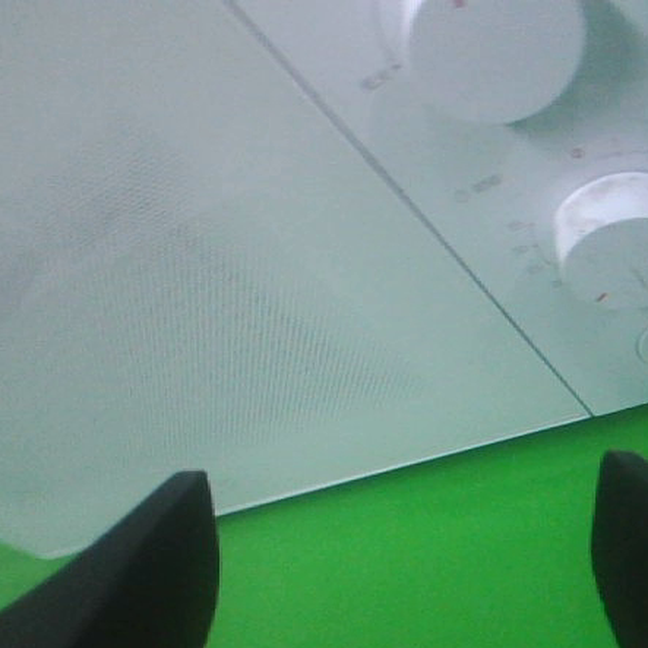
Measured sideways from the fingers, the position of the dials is 0.064 meters to the right.
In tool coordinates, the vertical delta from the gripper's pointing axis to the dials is 0.025 meters up.
